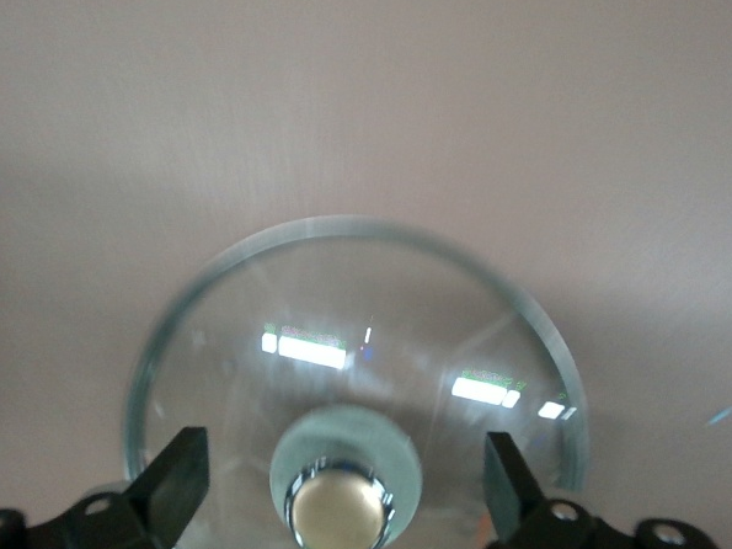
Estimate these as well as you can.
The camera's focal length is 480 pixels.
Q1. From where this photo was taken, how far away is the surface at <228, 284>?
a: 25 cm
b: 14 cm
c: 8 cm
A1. a: 25 cm

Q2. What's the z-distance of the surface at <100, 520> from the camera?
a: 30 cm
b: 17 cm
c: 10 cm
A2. c: 10 cm

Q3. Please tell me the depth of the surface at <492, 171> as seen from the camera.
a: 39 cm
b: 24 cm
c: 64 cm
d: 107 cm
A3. b: 24 cm

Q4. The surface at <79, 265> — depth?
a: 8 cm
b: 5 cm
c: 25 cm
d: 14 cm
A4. c: 25 cm

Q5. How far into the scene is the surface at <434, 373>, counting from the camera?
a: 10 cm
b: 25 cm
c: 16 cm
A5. b: 25 cm

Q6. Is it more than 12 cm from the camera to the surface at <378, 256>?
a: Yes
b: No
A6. a: Yes

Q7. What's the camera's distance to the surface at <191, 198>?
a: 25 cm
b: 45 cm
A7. a: 25 cm

